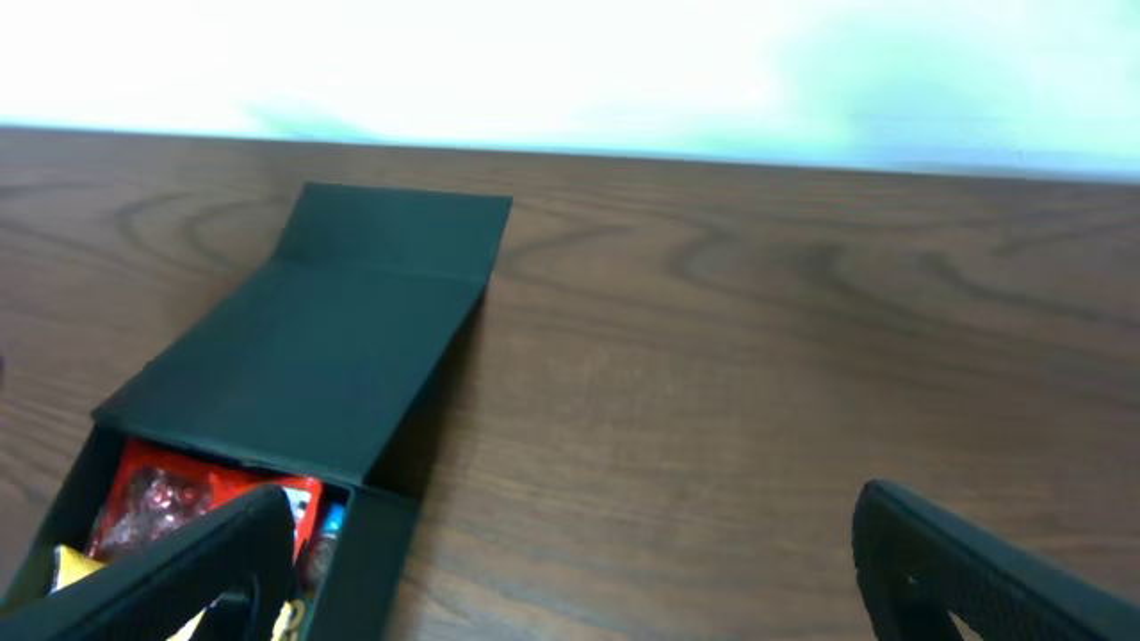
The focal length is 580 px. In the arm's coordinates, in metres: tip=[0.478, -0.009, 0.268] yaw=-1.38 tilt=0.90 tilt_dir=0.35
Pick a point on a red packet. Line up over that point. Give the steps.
Red packet: at (168, 488)
Going straight down, the gripper lands at: (658, 581)
Gap right in the image: about -0.298 m
Gap up in the image: about 0.050 m
Image right, in the arm's axes = (cos(yaw), sin(yaw)) = (cos(-1.38), sin(-1.38)) = (0.190, -0.982)
Image up, in the arm's axes = (-sin(yaw), cos(yaw)) = (0.982, 0.190)
Move = gap right * image right + gap up * image up = -0.298 * (0.190, -0.982) + 0.050 * (0.982, 0.190) = (-0.008, 0.302) m
Target = tip + move = (0.478, -0.009) + (-0.008, 0.302) = (0.470, 0.293) m
Distance to move = sqrt((-0.008)^2 + 0.302^2) = 0.302 m
Lined up to begin with (within 0.02 m)? 0.302 >= 0.02, so no
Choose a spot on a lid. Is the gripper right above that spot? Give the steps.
Lid: at (278, 390)
Going straight down, the gripper lands at: (658, 581)
Gap right in the image: about -0.229 m
Gap up in the image: about 0.109 m
Image right, in the arm's axes = (cos(yaw), sin(yaw)) = (cos(-1.38), sin(-1.38)) = (0.190, -0.982)
Image up, in the arm's axes = (-sin(yaw), cos(yaw)) = (0.982, 0.190)
Move = gap right * image right + gap up * image up = -0.229 * (0.190, -0.982) + 0.109 * (0.982, 0.190) = (0.064, 0.246) m
Target = tip + move = (0.478, -0.009) + (0.064, 0.246) = (0.542, 0.237) m
Distance to move = sqrt(0.064^2 + 0.246^2) = 0.254 m
Lined up (within 0.02 m)? 0.254 >= 0.02, so no
